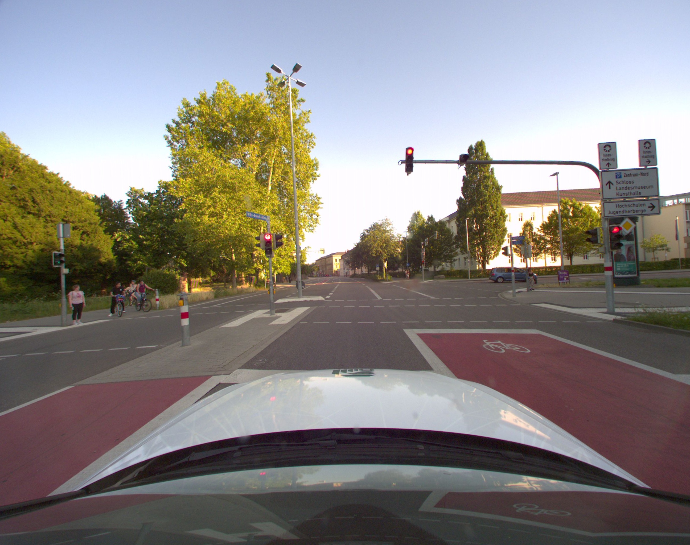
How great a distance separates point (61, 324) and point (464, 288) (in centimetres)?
2491

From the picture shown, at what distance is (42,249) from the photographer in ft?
79.6

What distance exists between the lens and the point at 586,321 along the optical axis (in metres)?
7.75

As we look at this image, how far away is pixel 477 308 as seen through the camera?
35.7 ft

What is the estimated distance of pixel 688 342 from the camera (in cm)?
542

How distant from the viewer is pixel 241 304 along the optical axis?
51.7 feet

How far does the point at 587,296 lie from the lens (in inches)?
520

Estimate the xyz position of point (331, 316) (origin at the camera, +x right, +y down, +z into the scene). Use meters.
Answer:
(-0.67, 1.61, 9.37)

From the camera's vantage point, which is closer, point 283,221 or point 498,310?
point 498,310

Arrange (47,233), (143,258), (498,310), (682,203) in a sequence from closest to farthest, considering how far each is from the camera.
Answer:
1. (498,310)
2. (47,233)
3. (143,258)
4. (682,203)

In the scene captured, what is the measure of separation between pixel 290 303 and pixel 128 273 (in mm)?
51050

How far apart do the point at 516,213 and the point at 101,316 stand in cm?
6136

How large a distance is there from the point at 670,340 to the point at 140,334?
44.6 ft

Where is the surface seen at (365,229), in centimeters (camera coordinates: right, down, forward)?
(296, -791, 5025)

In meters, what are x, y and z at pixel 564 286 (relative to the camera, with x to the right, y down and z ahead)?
(15.69, 1.12, 18.90)

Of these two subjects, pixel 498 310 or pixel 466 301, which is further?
pixel 466 301

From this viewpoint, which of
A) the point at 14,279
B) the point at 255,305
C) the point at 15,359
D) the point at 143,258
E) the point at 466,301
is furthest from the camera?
the point at 143,258

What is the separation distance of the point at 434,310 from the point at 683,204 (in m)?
66.1

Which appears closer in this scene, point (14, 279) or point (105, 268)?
point (14, 279)

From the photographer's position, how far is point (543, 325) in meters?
7.30

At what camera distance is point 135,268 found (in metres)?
38.4

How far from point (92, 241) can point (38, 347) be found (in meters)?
29.4

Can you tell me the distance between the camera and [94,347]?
6.56 metres
